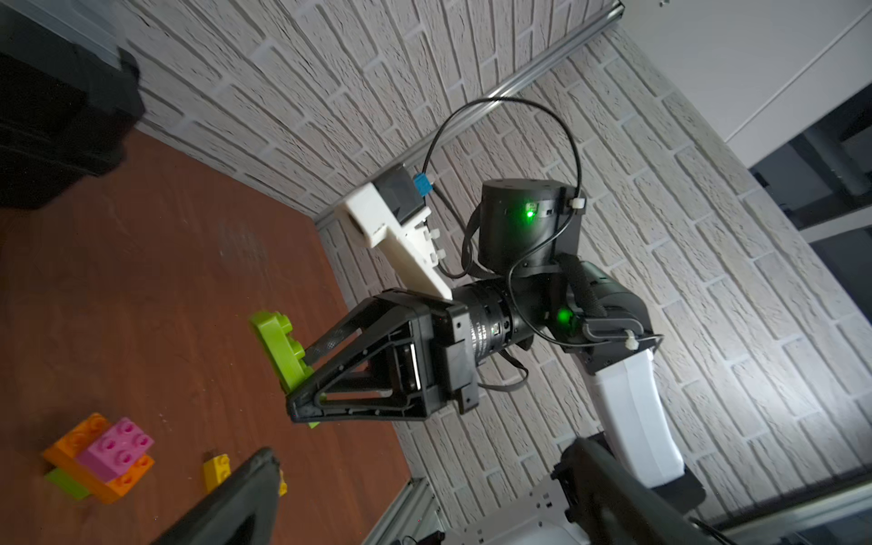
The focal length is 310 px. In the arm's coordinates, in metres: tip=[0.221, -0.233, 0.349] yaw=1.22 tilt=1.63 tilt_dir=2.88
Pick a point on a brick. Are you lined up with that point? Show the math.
Brick: pixel (278, 349)
Where the gripper would land if it went straight down: below the picture
Error right in the picture ≈ -0.036 m
Error up in the picture ≈ 0.072 m
Picture right, in the arm's axes = (cos(yaw), sin(yaw)) = (cos(1.22), sin(1.22)) = (0.344, 0.939)
Picture up, in the arm's axes = (-sin(yaw), cos(yaw)) = (-0.939, 0.344)
Move = error right * picture right + error up * picture up = -0.036 * (0.344, 0.939) + 0.072 * (-0.939, 0.344) = (-0.080, -0.009) m
New position = tip + move = (0.221, -0.233) + (-0.080, -0.009) = (0.141, -0.242) m
Length of the move = sqrt((-0.080)^2 + (-0.009)^2) = 0.081 m
Lined up (within 0.02 m)? 0.081 >= 0.02, so no
